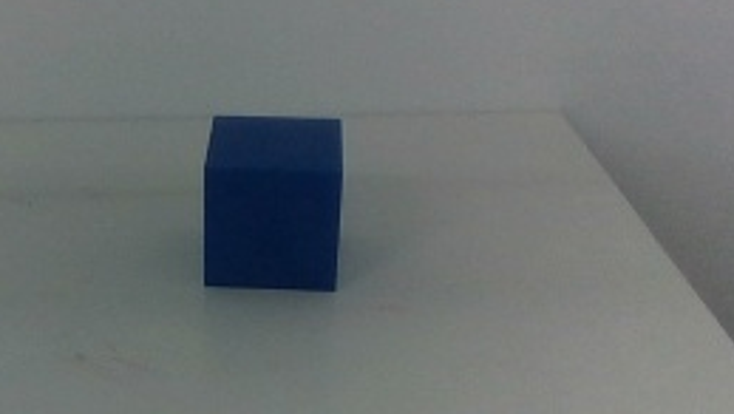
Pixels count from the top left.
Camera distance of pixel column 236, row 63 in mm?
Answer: 642 millimeters
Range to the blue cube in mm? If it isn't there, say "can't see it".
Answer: 471 millimeters
